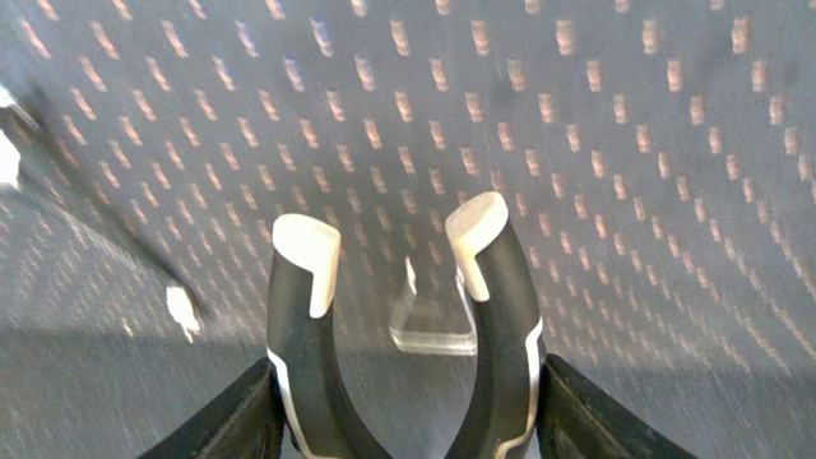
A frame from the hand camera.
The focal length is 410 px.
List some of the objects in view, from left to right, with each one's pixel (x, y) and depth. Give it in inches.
1. black handled tool: [323, 421]; 3.4 in
2. black handled tool: [500, 417]; 3.5 in

